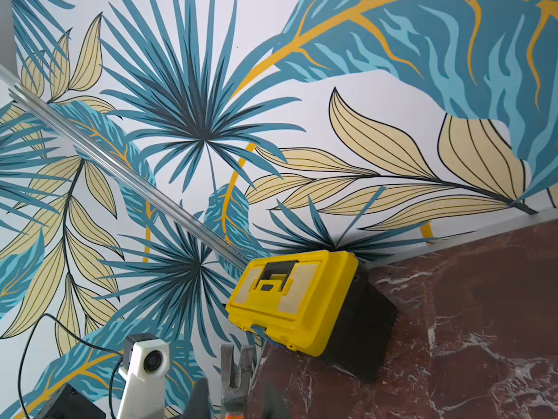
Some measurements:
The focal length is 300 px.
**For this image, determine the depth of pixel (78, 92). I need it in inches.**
Estimated at 26.9 inches.

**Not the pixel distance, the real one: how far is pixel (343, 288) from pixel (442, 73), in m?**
About 0.316 metres.

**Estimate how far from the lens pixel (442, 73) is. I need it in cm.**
About 44.9 centimetres from the camera.

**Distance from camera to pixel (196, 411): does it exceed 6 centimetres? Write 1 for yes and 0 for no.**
1

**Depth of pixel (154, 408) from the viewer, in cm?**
Roughly 28.0 centimetres from the viewpoint.

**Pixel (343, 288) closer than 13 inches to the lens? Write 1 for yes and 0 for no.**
0

